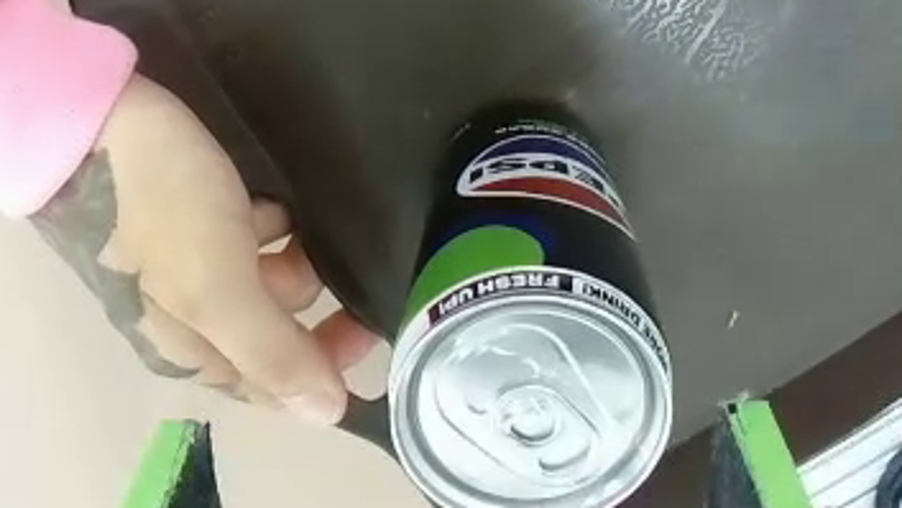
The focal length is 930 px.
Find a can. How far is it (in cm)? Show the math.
Location: (530, 361)
Opposite edges: (405, 319), (655, 319)
Size in the image = 655 - 405 = 250 px
Actual size ≈ 5.1 cm
Distance = focal length · actual size / size in the image = 930 · 5.1 / 250 = 19.0 cm
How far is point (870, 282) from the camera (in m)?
0.289
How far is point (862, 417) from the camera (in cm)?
27.1
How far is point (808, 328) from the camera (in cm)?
29.8
